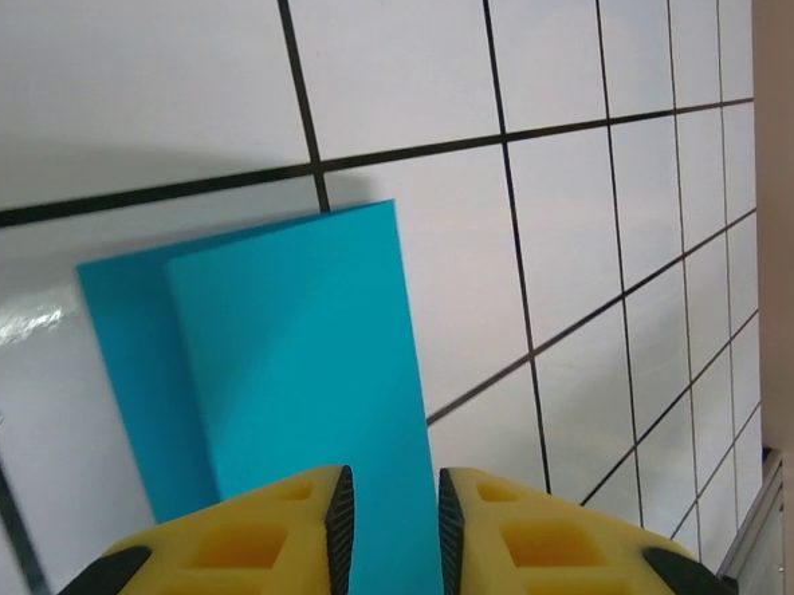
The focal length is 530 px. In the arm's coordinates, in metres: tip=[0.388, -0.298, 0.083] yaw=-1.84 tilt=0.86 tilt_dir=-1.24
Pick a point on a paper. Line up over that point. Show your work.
Paper: pixel (298, 349)
Going straight down, the gripper lands at: (267, 439)
Gap right in the picture ≈ 0.010 m
Gap up in the picture ≈ 0.020 m
Picture right, in the arm's axes = (cos(yaw), sin(yaw)) = (cos(-1.84), sin(-1.84)) = (-0.266, -0.964)
Picture up, in the arm's axes = (-sin(yaw), cos(yaw)) = (0.964, -0.266)
Move = gap right * picture right + gap up * picture up = 0.010 * (-0.266, -0.964) + 0.020 * (0.964, -0.266) = (0.017, -0.015) m
Target = tip + move = (0.388, -0.298) + (0.017, -0.015) = (0.405, -0.313) m
Distance to move = sqrt(0.017^2 + (-0.015)^2) = 0.023 m
Already lined up (within 0.02 m)? 0.023 >= 0.02, so no
